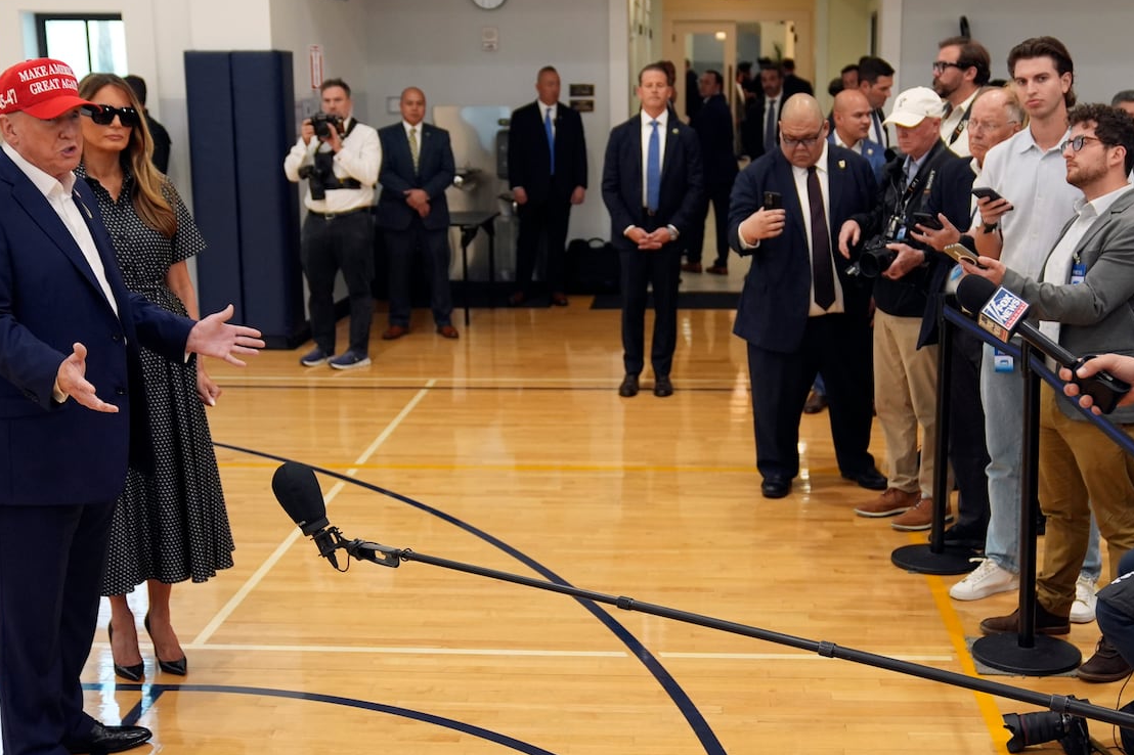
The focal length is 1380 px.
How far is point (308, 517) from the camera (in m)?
3.402
